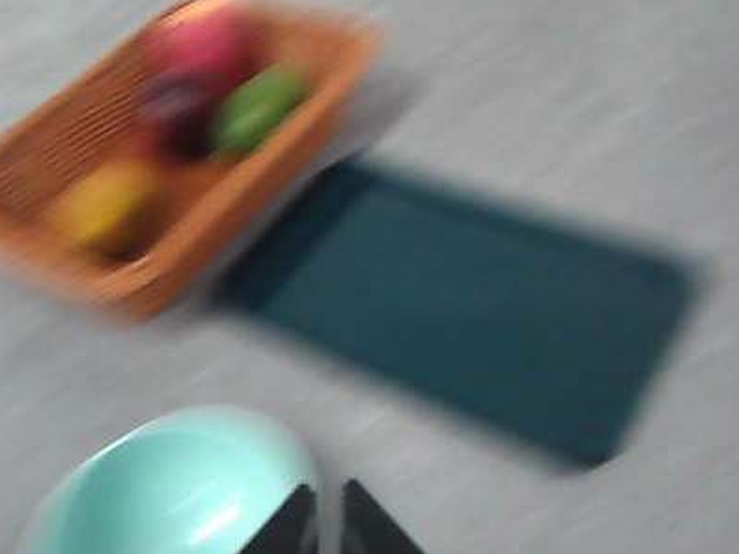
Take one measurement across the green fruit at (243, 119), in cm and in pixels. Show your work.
True size ≈ 7.7 cm
Opposite edges: (215, 148), (292, 71)
Apparent size = √((292 − 215)² + (148 − 71)²) = 109 px
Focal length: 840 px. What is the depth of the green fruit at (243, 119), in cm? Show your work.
Distance = focal length × true size / apparent size = 840 × 7.7 / 109 = 59.3 cm
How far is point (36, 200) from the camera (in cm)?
60.2
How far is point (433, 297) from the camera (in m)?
0.519
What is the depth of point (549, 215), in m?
0.559
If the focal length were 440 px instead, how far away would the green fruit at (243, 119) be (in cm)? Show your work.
Distance = focal length × true size / apparent size = 440 × 7.7 / 109 = 31.1 cm
